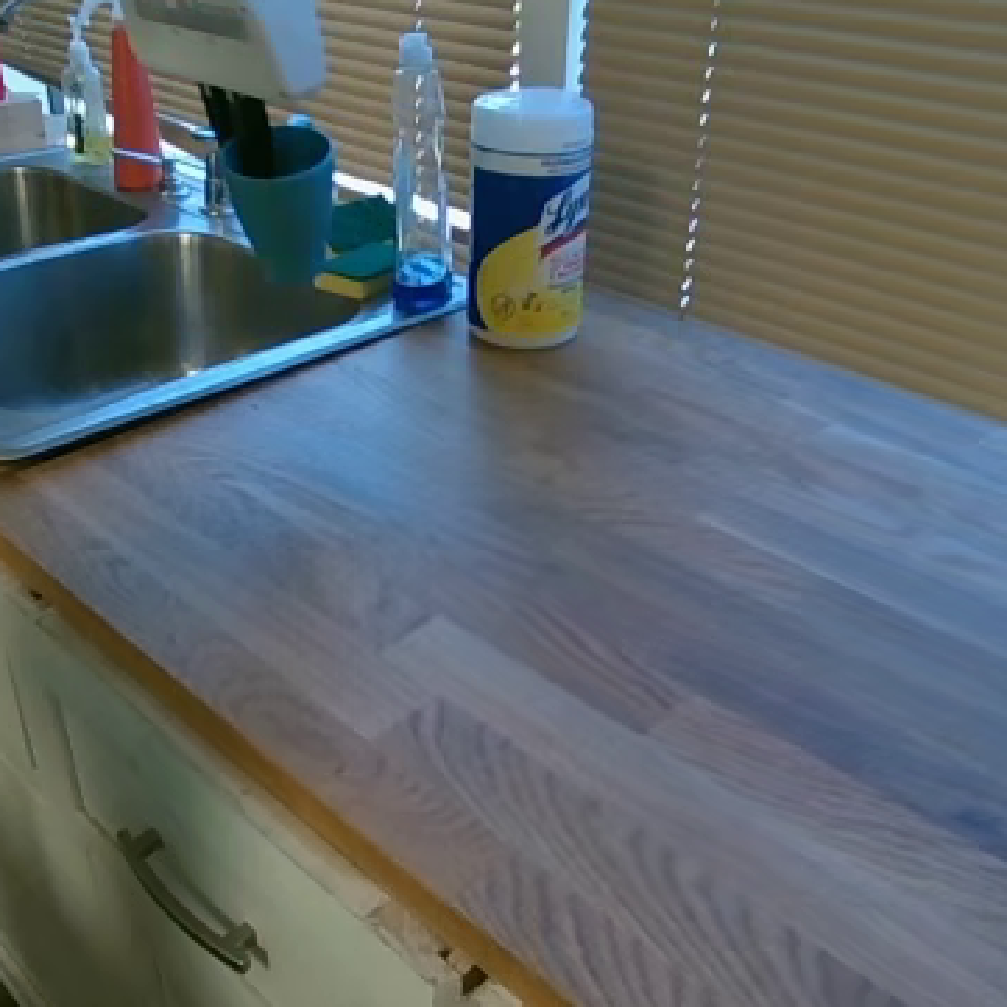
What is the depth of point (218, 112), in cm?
79.8
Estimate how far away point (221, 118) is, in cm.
79.9
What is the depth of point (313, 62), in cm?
70.7
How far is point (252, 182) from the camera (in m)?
0.816
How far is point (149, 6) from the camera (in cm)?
78.3
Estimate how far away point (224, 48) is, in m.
0.735
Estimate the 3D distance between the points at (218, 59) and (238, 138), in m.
0.062
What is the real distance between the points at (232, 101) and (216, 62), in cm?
3.1
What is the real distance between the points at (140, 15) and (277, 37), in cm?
17.0
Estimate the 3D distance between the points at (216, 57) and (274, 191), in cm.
11.2
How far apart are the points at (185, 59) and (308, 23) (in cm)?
12.9
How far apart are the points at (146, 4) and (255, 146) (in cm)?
12.4
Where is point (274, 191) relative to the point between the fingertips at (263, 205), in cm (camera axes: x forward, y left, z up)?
-0.9, -1.0, 0.8
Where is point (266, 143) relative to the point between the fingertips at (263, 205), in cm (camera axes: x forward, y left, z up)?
-3.9, -0.8, 3.4
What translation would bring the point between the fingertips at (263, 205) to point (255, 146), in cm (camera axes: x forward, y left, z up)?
-4.5, -0.1, 3.0
